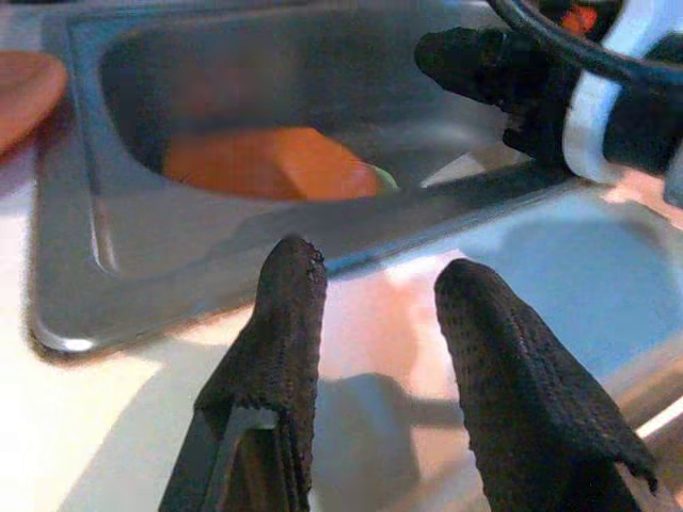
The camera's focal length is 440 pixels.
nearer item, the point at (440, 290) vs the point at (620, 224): the point at (440, 290)
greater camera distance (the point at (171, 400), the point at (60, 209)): the point at (60, 209)
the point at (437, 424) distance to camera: 10.7 centimetres
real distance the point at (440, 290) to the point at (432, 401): 3.2 centimetres
